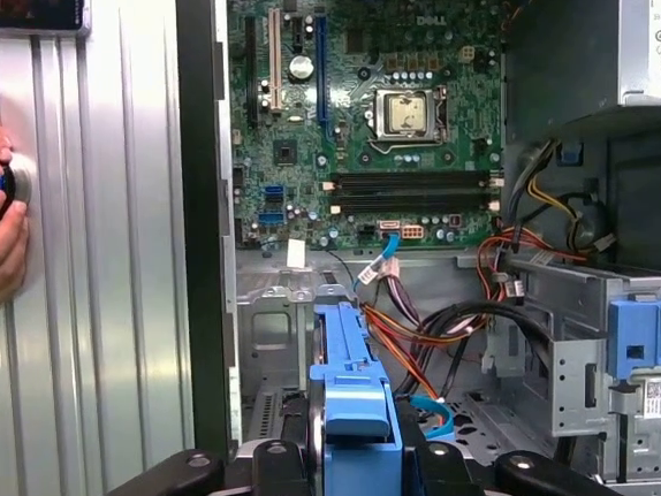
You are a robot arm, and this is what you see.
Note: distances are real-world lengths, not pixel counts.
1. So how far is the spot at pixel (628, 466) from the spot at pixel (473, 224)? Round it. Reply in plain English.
The segment joining the spot at pixel (628, 466) and the spot at pixel (473, 224) has a length of 21cm.
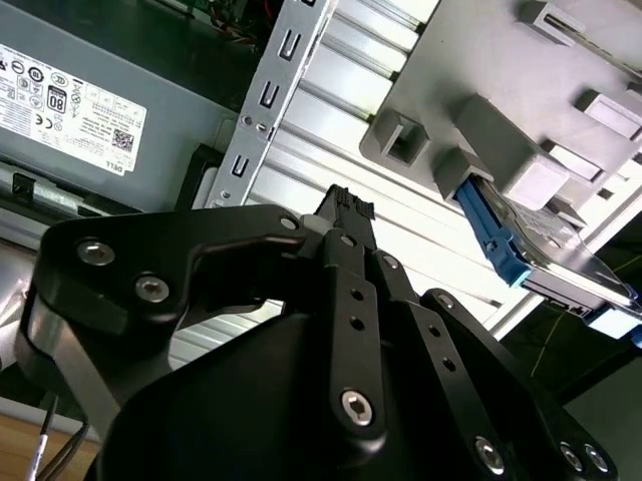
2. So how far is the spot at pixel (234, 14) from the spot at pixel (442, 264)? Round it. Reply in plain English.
The segment joining the spot at pixel (234, 14) and the spot at pixel (442, 264) has a length of 31cm.
